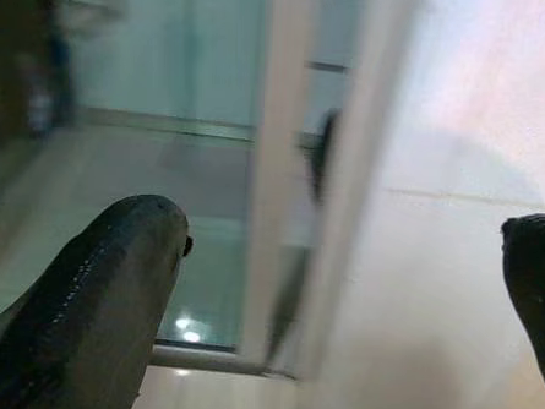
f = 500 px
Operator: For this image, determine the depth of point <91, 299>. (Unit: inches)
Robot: 2.7 inches
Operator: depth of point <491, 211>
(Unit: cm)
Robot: 45.5 centimeters
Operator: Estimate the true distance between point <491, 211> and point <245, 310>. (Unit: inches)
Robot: 18.7 inches
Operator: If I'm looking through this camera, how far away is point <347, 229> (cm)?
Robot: 57.6 centimeters
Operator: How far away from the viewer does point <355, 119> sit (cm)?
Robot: 54.2 centimeters
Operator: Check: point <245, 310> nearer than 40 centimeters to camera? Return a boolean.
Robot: False
